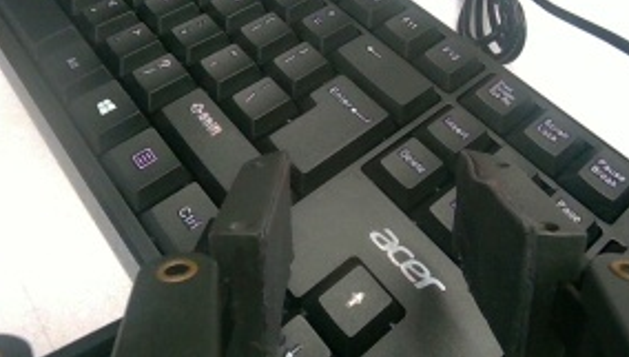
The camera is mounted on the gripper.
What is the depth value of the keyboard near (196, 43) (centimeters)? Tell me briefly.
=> It's roughly 16.0cm from the lens.
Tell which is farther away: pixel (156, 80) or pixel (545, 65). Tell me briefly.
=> The more distant is pixel (545, 65).
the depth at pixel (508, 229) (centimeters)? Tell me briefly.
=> Its depth is about 7.4cm.
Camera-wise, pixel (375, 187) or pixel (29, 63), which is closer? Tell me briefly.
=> Pixel (375, 187) is nearer.
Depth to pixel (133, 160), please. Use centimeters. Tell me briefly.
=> Roughly 13.7cm.
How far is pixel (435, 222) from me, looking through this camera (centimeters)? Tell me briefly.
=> Close to 12.7cm.
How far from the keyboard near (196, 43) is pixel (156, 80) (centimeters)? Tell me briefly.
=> That's roughly 2.0cm.
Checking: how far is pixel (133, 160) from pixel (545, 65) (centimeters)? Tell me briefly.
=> Close to 15.7cm.
